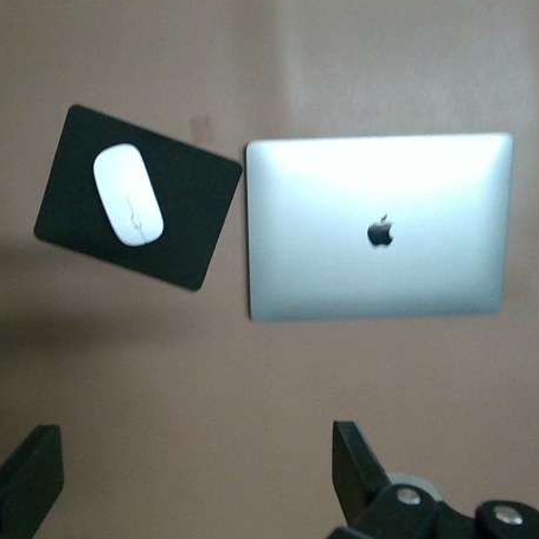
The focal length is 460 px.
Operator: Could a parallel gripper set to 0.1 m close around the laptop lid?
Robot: no
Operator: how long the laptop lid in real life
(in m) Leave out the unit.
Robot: 0.301
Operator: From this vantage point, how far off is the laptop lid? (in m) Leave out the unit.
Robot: 0.530
